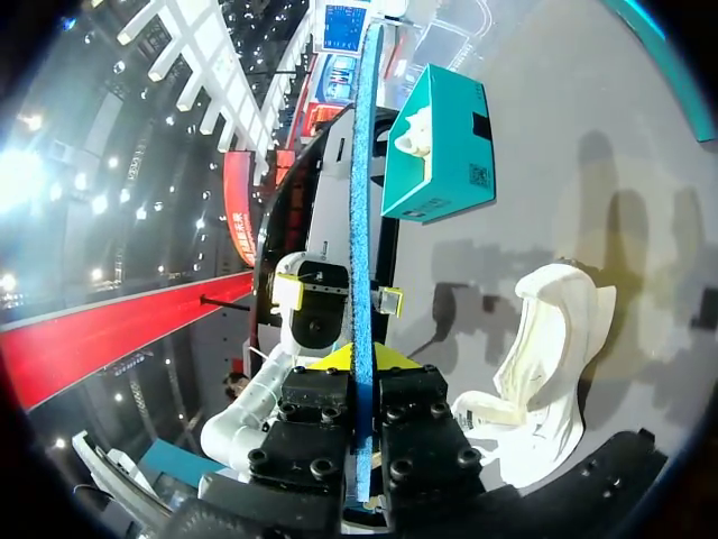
Report the depth value at point <256, 144>. Answer in centimetres. Answer: 629.3 centimeters
how far away is point <364, 255> from the camera in this shot
Answer in centimetres. Answer: 8.4 centimeters
Which object, point <523, 323> or point <347, 140>, has more distance to the camera? Answer: point <347, 140>
